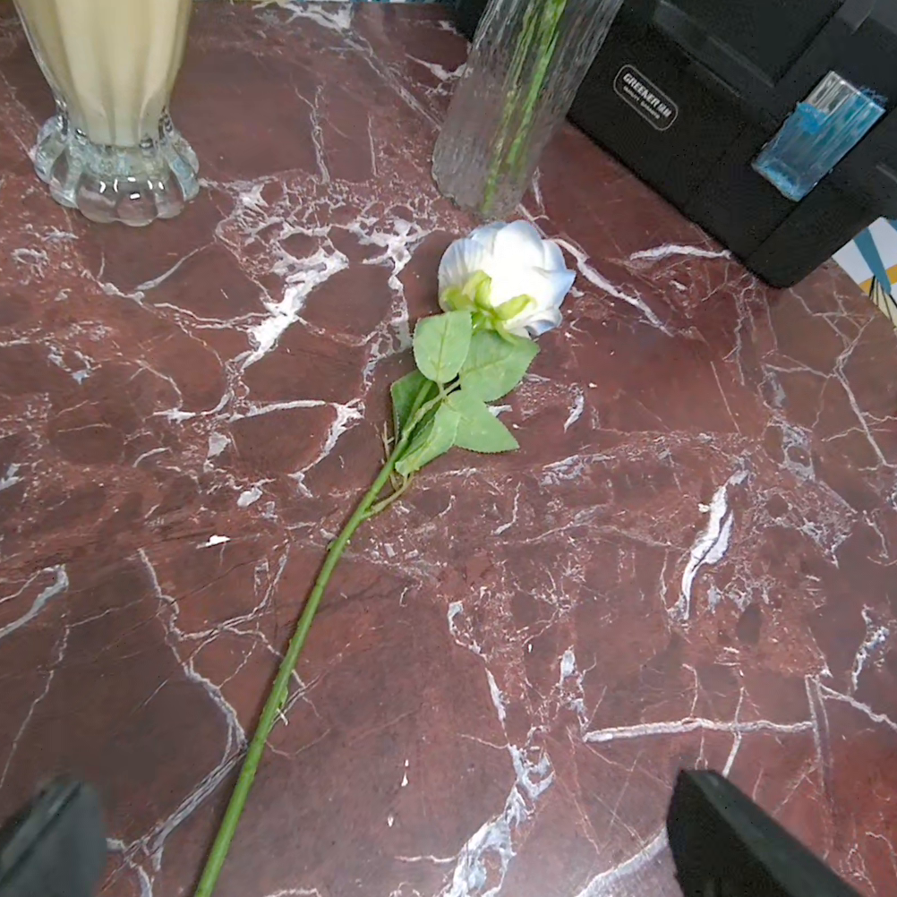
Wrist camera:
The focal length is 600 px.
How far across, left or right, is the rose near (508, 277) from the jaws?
right: 7.1 centimetres
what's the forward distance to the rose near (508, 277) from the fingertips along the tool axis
about 29.2 centimetres
